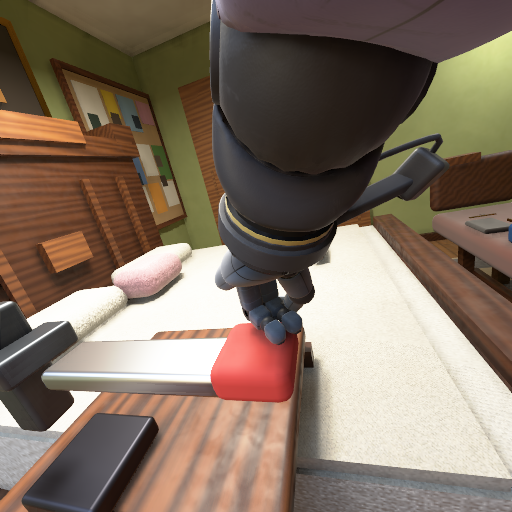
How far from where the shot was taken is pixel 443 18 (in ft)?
0.123

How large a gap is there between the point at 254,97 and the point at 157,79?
361.3cm

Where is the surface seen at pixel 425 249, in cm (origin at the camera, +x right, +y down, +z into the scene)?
(74.8, -2.9, 108.5)

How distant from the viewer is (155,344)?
0.276m

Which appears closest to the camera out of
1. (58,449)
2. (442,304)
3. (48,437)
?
(58,449)

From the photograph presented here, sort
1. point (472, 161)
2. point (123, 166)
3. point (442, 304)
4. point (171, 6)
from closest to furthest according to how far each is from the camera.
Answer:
point (442, 304) → point (472, 161) → point (123, 166) → point (171, 6)

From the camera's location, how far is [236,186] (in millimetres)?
98

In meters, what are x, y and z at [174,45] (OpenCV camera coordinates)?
(-0.891, -2.301, 2.689)

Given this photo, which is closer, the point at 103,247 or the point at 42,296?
the point at 42,296

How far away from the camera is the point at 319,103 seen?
0.064 m

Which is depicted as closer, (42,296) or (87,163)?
(42,296)

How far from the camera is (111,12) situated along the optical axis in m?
2.118

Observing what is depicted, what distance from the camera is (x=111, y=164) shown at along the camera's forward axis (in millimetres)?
1875

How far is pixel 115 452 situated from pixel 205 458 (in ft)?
0.434

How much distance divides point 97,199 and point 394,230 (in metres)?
1.885

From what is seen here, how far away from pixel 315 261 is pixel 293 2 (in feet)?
0.329

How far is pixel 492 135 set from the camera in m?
2.348

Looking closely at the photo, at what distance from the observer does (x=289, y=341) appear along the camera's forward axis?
21.8 centimetres

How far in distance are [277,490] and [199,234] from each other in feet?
10.842

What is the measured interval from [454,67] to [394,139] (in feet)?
2.313

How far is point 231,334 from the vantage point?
0.242 m

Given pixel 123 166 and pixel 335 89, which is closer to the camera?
pixel 335 89

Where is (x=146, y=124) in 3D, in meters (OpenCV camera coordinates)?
(-1.267, -1.522, 2.846)
